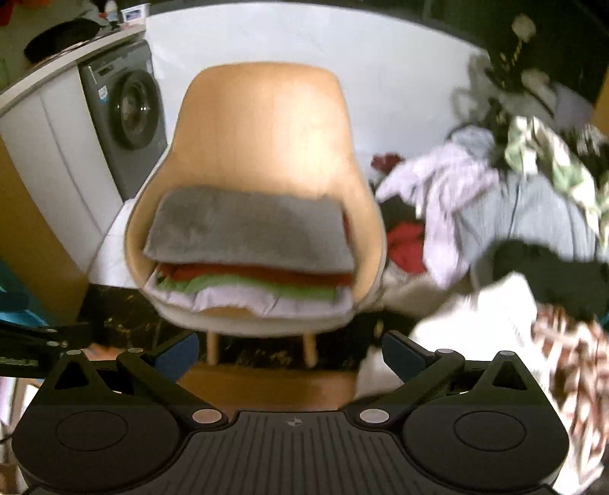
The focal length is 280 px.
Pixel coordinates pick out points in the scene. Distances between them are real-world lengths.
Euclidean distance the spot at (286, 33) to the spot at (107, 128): 1057 millimetres.
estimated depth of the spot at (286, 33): 1164 millimetres.
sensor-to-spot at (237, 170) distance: 709 millimetres.
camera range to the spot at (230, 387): 807 millimetres.
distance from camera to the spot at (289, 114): 655 millimetres.
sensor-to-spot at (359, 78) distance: 1336 millimetres.
